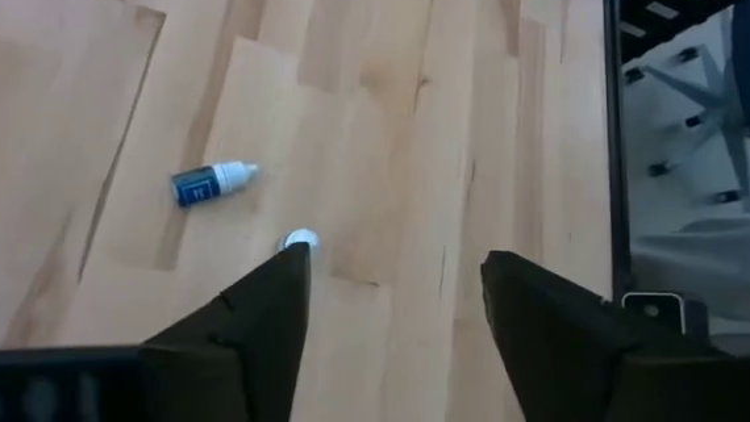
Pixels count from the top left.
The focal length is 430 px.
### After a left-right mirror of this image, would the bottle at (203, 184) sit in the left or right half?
right

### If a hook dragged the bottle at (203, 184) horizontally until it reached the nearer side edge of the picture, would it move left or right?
left

